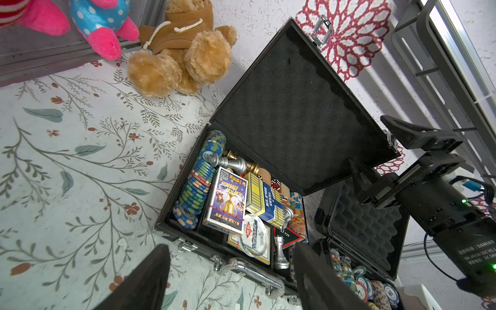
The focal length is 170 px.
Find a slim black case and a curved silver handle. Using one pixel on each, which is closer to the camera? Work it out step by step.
Slim black case: at (292, 118), depth ≈ 31.4 cm
Curved silver handle: at (236, 264), depth ≈ 21.1 cm
Compare the depths: 21.1 < 31.4
Closer: curved silver handle
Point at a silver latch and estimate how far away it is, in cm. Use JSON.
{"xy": [185, 247], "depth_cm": 20.2}
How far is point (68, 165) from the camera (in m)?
0.194
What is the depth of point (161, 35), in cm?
33.5
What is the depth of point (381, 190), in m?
0.263
